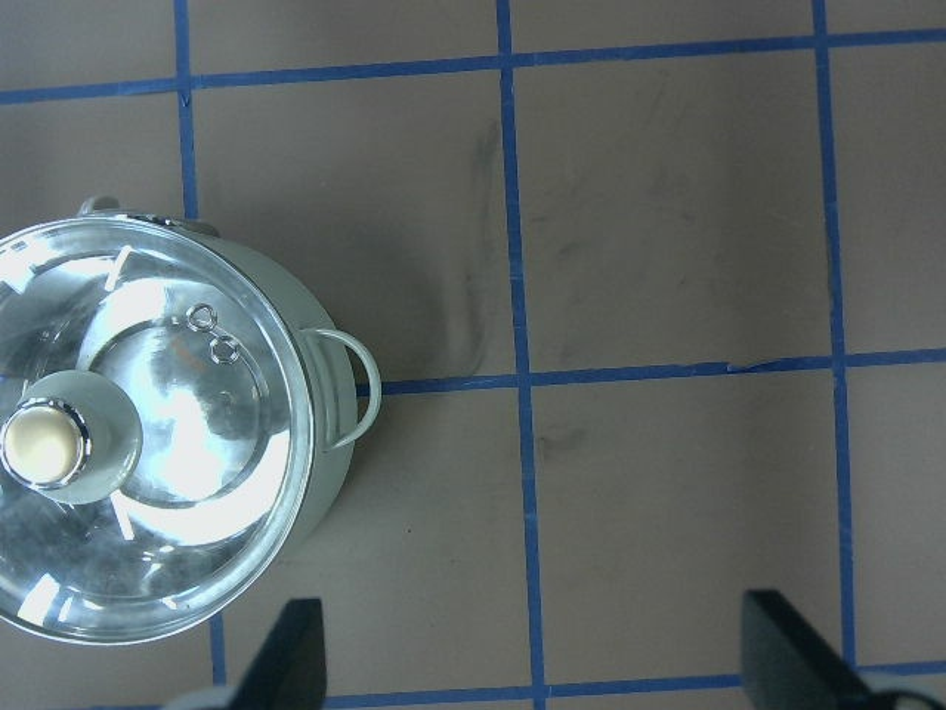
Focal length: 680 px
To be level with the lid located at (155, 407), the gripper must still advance 10.7 inches.
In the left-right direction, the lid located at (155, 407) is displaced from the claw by 8.4 inches left.
